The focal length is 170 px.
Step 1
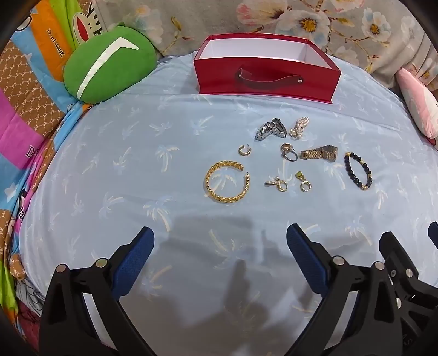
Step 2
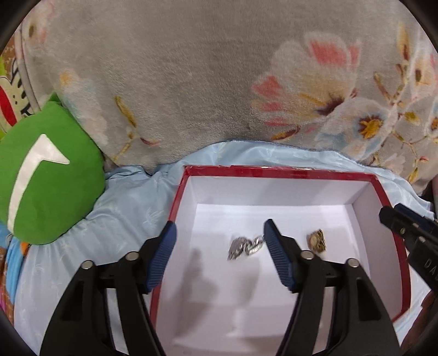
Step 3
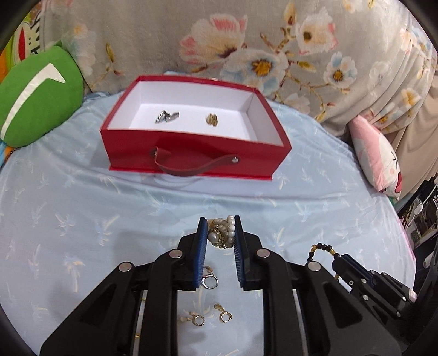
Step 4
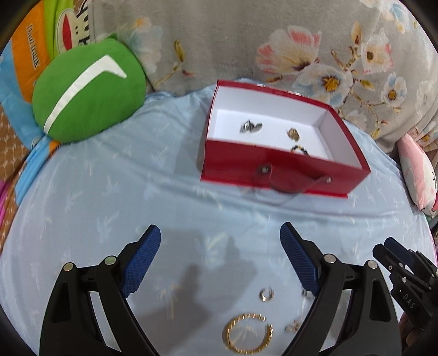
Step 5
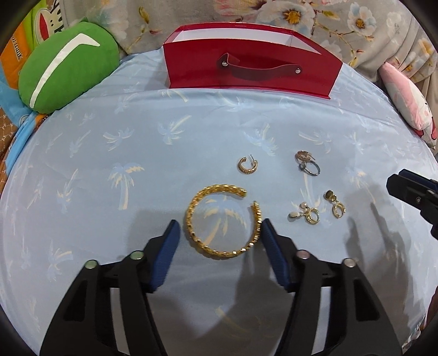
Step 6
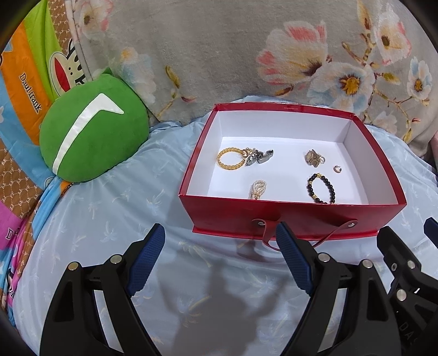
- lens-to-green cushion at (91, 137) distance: 33.1 centimeters
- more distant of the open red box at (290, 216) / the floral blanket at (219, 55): The floral blanket
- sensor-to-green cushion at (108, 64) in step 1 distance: 37.1 centimeters
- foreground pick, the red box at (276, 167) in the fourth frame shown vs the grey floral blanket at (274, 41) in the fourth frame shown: The red box
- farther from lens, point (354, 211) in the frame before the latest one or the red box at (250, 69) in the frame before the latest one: The red box at (250, 69) in the frame before the latest one
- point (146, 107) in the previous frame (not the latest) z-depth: 22.1 centimeters
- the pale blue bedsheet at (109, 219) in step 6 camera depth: 26.8 centimeters
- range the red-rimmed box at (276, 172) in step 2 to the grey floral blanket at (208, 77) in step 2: 16.6 centimeters
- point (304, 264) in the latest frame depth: 6.8 centimeters
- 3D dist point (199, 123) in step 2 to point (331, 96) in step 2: 23.1 centimeters
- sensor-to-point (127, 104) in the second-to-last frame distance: 23.1 centimeters
